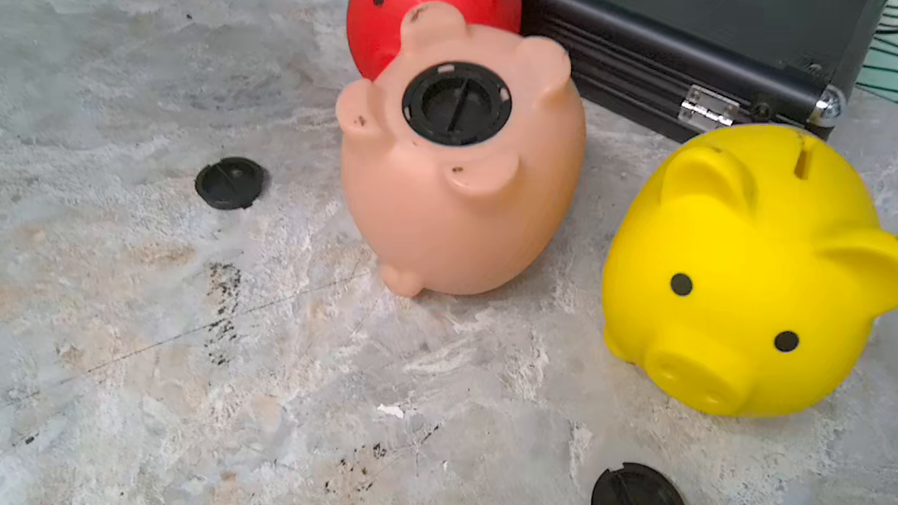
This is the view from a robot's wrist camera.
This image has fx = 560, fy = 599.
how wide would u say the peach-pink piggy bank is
about 4.0 inches

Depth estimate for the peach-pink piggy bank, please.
about 8.7 inches

